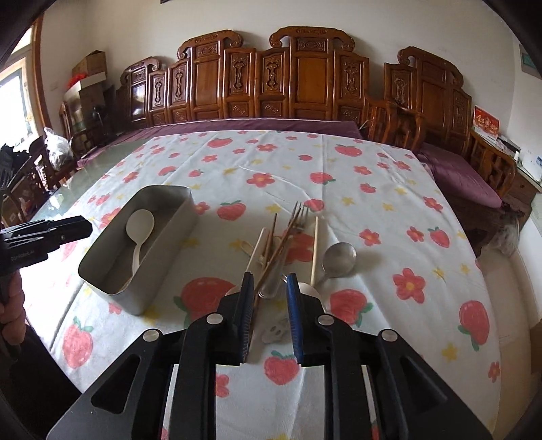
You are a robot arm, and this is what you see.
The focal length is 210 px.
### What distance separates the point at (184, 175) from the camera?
Depth: 18.1 in.

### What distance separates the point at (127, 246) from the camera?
Depth: 11.7 in.

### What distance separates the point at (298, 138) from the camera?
Depth: 23.5 in.

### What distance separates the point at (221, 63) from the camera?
Depth: 41.3 in.

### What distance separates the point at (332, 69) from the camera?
Depth: 37.0 in.

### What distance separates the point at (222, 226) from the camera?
Depth: 12.9 in.

